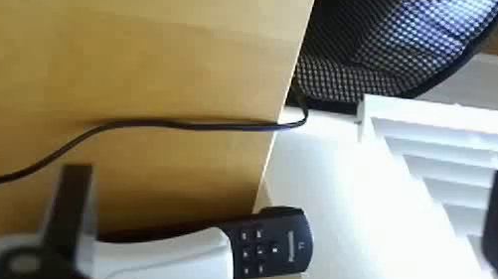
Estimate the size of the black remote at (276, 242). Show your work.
Real size ≈ 5.8 cm
Endpoints: (233, 256), (311, 231)
Size in pixels = √((311 − 233)² + (256 − 231)²) = 82 px
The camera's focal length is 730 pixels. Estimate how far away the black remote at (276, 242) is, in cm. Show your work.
Depth = focal length × real size ÷ size in pixels = 730 × 5.8 ÷ 82 = 51.6 cm
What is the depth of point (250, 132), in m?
0.48
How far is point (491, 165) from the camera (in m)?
0.71
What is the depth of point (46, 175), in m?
0.48
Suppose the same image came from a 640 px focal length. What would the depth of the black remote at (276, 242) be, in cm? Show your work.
Depth = focal length × real size ÷ size in pixels = 640 × 5.8 ÷ 82 = 45.3 cm
